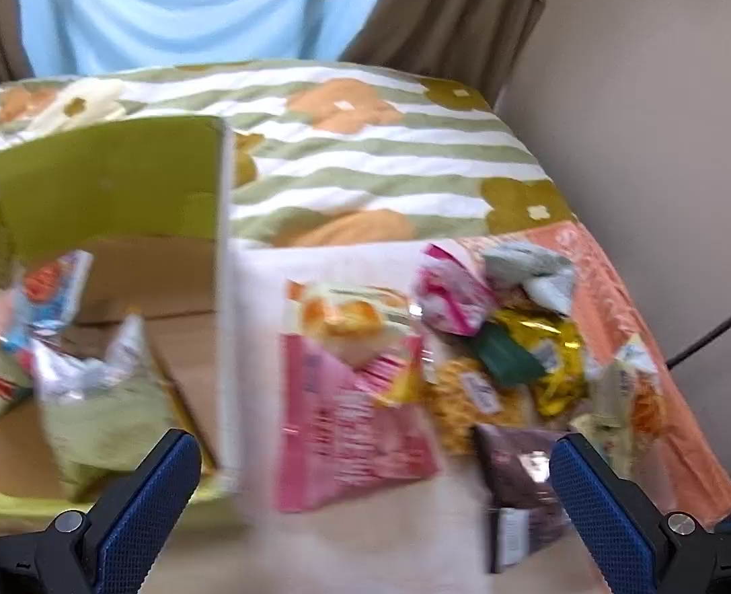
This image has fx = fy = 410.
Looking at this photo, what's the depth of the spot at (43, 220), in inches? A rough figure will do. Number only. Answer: 12
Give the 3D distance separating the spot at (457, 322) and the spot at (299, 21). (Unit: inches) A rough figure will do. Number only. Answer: 49
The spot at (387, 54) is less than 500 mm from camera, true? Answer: no
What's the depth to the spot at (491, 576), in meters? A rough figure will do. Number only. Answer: 0.25
